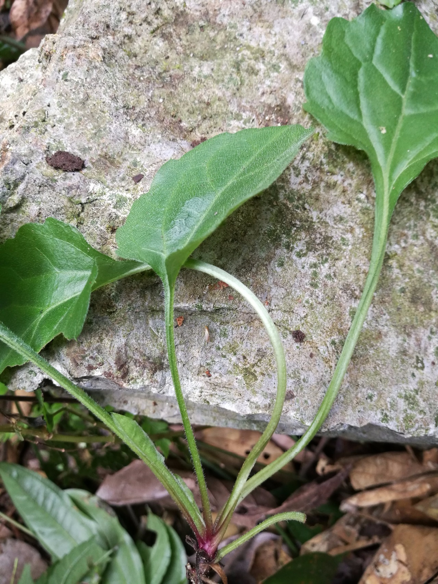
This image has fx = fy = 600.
Q1. Longest side of the broad green leaf at (203, 194) — how long (m)? Tell me briefly.
A1. Maybe 0.048 m.

